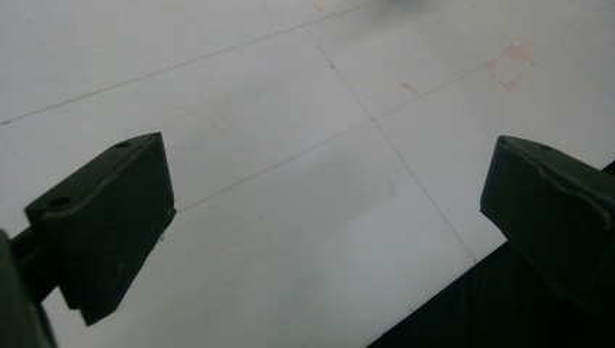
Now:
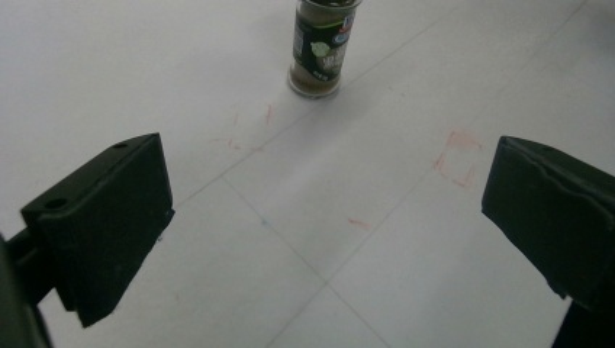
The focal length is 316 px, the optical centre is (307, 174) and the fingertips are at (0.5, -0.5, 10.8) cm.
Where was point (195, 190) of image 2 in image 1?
[280, 30]
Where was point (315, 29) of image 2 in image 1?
out of view
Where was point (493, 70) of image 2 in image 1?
[570, 6]
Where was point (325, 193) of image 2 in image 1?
[386, 59]
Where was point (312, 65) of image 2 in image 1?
out of view
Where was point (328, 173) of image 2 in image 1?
[393, 46]
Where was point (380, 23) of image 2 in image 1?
out of view
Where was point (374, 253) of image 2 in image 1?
[417, 111]
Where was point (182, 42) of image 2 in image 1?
out of view
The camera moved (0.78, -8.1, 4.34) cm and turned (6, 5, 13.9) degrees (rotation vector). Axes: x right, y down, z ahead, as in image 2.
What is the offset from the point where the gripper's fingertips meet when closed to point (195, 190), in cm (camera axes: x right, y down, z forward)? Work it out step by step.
Match in image 1: (280, 30)
Lens distortion: small
Without the rotation = (280, 30) rotated by (-6, -5, -13.9) degrees = (225, 80)
Disparity in y = 80 - 190 = -110 px
Pixels from centre = 80 - 174 = -94 px
Depth = (focal length * move down - pixels from centre * move ahead) / disparity = (316 * (-8.1) - (-94) * 4.34) / (-110) = (-2559.6 - (-407.96)) / (-110) = -2151.64 / (-110) = 19.6 cm
Right of the camera = (x - centre x) * depth / focal length = (195 - 307) * 19.6 / 316 = -6.9 cm
Down from the camera = (y - centre y) * depth / focal length = (190 - 174) * 19.6 / 316 = 1.0 cm
From the fingertips = (right, down, depth) - fingertips = (-6.9, 1.0, 19.6) - (0.5, -0.5, 10.8) = (-7.4, 1.5, 8.8) cm
If I closed now, would that point be between the fingertips? no
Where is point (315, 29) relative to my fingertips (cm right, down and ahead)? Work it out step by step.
Match in image 1: out of view, so can't triangulate
Estimated depth: about 19.5 cm
Right of the camera = (x - centre x) * depth / focal length = (315 - 307) * 19.5 / 316 = 0.5 cm
Down from the camera = (y - centre y) * depth / focal length = (29 - 174) * 19.5 / 316 = -8.9 cm
From the fingertips = (right, down, depth) - fingertips = (0.5, -8.9, 19.5) - (0.5, -0.5, 10.8) = (0.0, -8.4, 8.7) cm
If I closed now, would that point be between the fingertips? no
